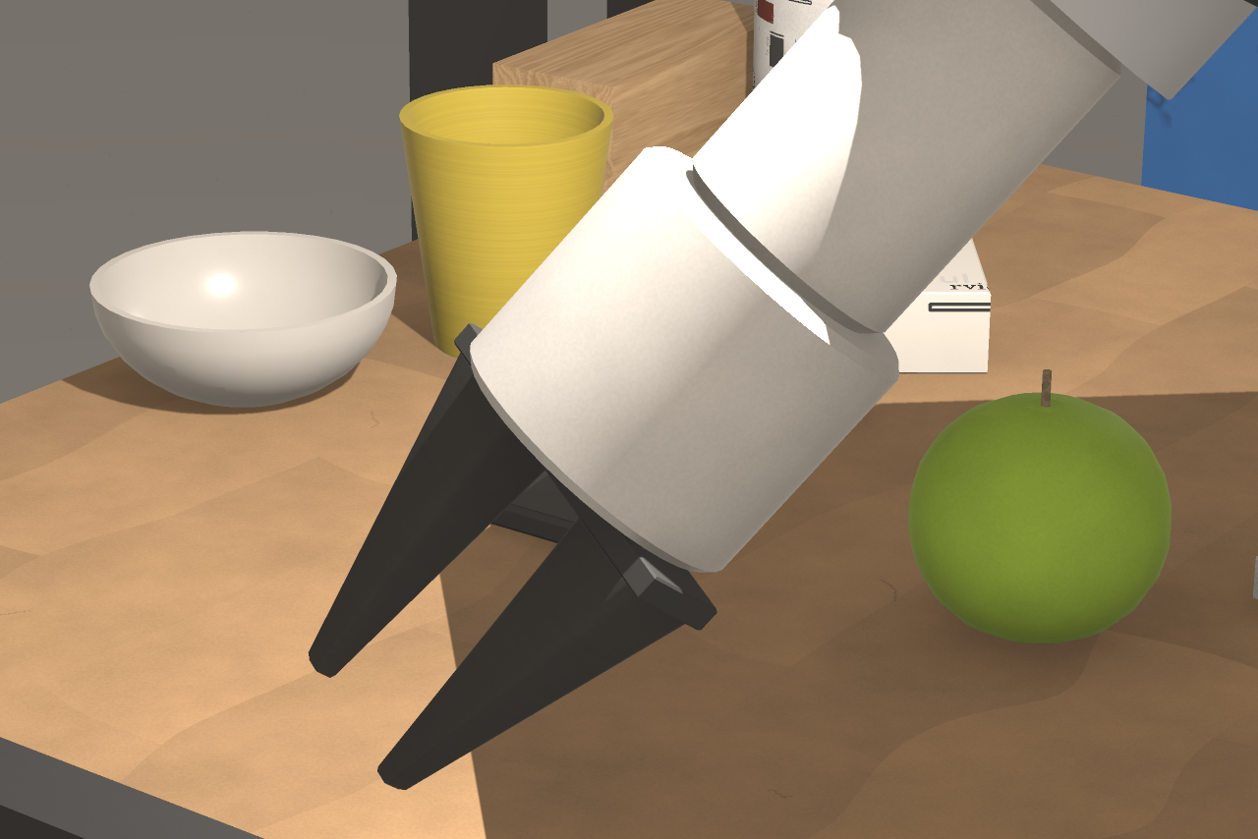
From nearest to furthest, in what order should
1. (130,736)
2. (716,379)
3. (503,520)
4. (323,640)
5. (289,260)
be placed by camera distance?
(716,379), (323,640), (130,736), (503,520), (289,260)

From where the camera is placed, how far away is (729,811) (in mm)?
943

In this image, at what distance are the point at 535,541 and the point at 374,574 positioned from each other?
31.2 cm

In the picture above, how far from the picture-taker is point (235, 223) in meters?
3.31

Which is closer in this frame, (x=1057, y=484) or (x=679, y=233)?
(x=679, y=233)

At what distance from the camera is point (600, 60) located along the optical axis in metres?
1.33

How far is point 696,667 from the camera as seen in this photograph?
40.27 inches

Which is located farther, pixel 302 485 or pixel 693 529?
pixel 302 485

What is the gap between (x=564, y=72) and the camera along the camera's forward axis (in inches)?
51.90

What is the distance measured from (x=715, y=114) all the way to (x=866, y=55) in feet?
2.08

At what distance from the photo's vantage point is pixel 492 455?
2.564 ft

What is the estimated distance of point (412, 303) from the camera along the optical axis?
1297 mm

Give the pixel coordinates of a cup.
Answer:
(497, 190)

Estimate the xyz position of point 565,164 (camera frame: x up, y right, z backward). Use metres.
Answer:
(0.083, -0.021, -1.212)

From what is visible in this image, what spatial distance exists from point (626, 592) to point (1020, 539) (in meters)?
0.28

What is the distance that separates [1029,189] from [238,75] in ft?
7.88

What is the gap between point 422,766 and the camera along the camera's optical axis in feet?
2.52

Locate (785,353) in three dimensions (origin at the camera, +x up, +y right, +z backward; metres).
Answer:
(0.013, 0.031, -0.731)
